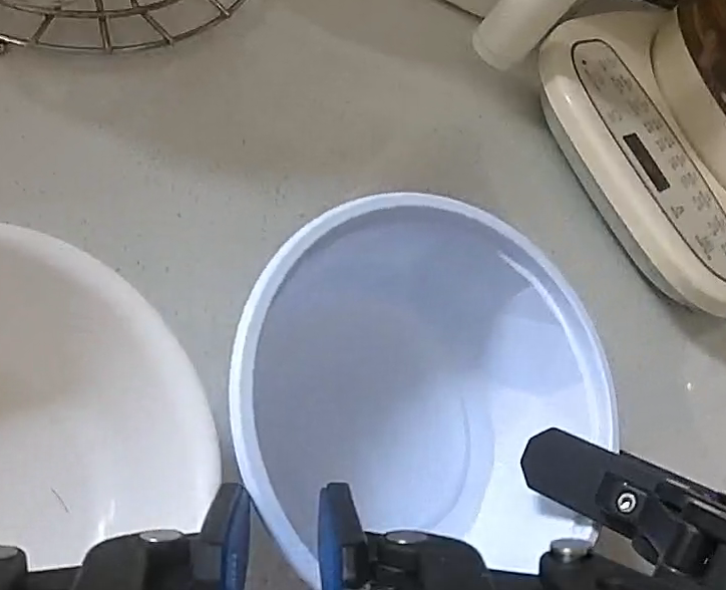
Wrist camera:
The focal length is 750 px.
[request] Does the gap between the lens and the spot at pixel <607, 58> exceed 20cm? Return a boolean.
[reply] True
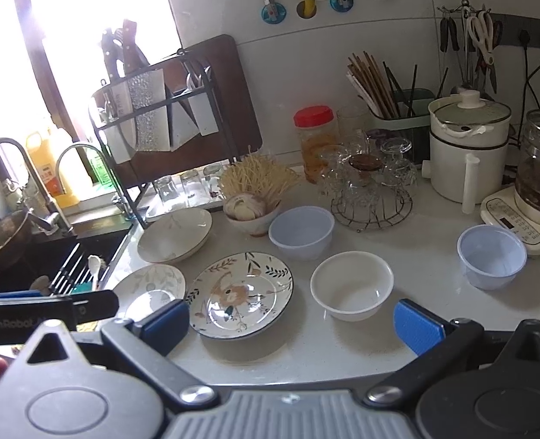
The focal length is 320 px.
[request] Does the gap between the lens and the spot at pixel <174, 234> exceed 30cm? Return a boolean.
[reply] True
